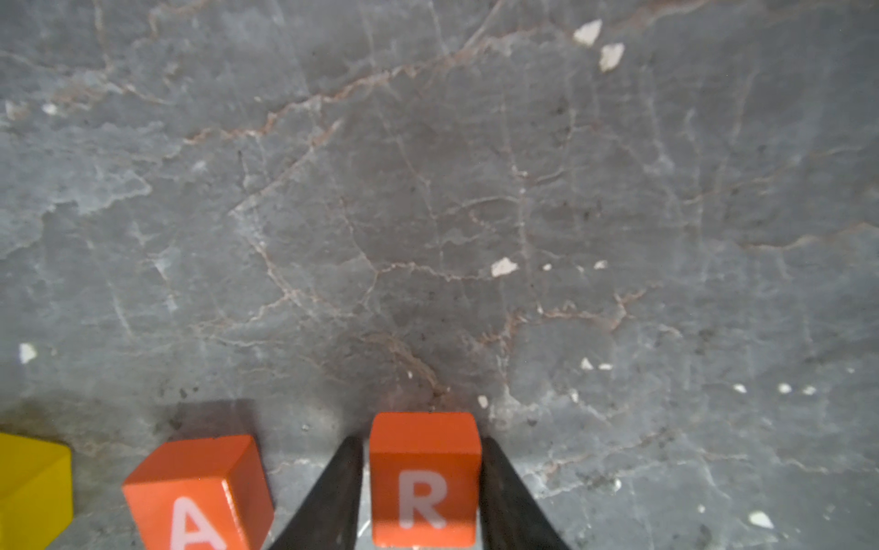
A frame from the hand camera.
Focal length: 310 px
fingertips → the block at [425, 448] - 1.8 centimetres
